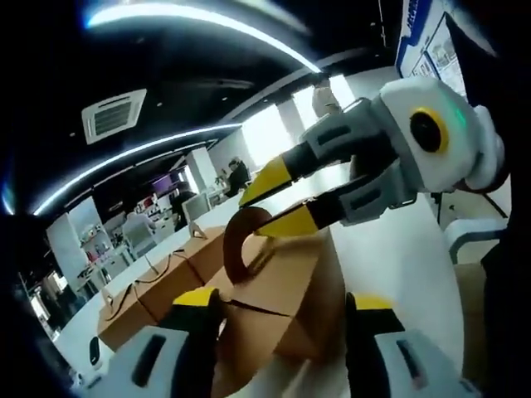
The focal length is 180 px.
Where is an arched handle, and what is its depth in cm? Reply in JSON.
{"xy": [234, 249], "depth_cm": 11.8}
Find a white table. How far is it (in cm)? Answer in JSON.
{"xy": [398, 249], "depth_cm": 19.2}
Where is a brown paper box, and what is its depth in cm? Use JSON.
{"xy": [278, 278], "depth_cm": 10.9}
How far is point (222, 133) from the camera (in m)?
4.897
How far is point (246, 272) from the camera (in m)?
0.122
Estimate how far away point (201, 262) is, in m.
0.230
